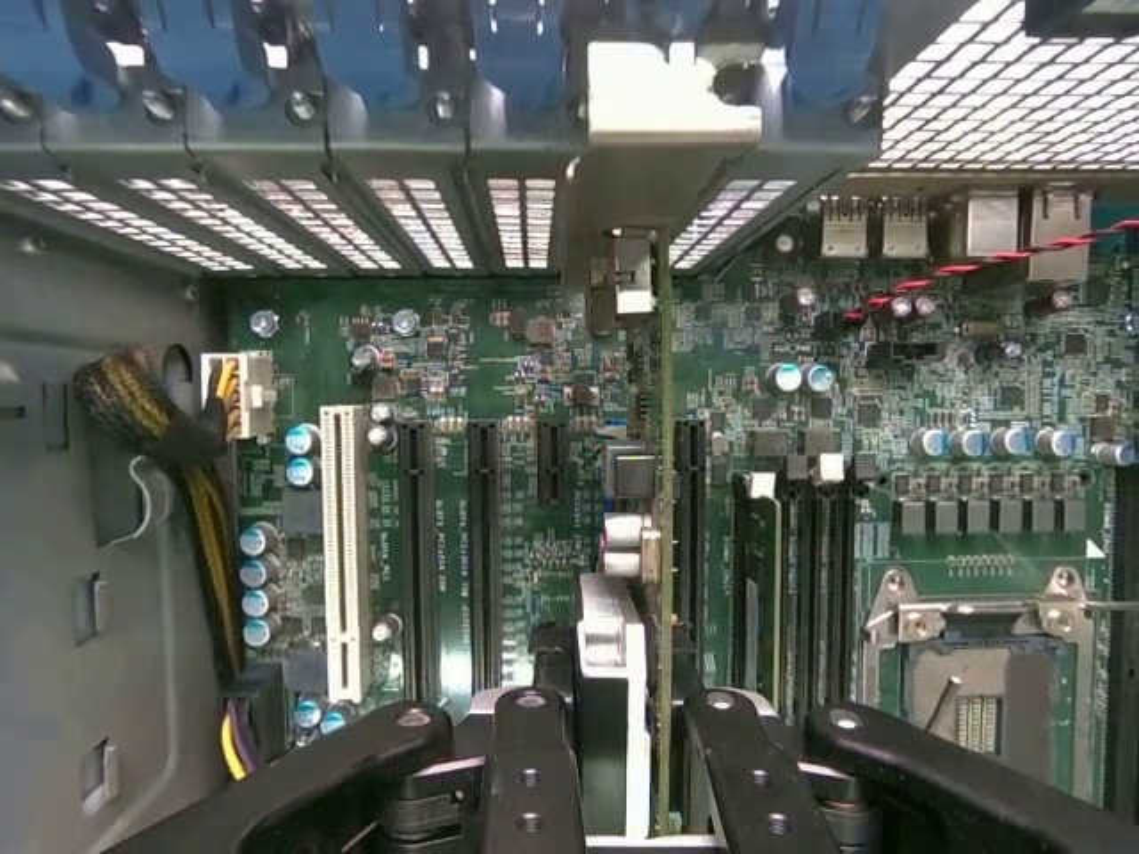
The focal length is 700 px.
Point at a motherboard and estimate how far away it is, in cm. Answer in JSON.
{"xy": [887, 493], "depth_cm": 21.9}
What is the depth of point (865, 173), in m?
0.179
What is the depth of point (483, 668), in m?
0.214
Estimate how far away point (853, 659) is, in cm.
22.1
